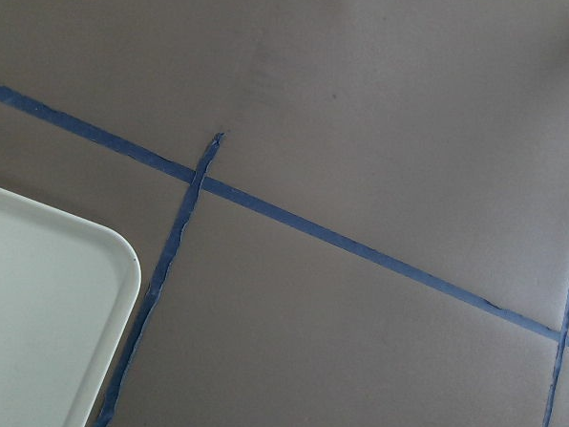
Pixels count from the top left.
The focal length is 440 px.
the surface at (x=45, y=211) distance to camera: 26.9 centimetres
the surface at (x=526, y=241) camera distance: 44.3 centimetres
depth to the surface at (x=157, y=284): 29.8 centimetres
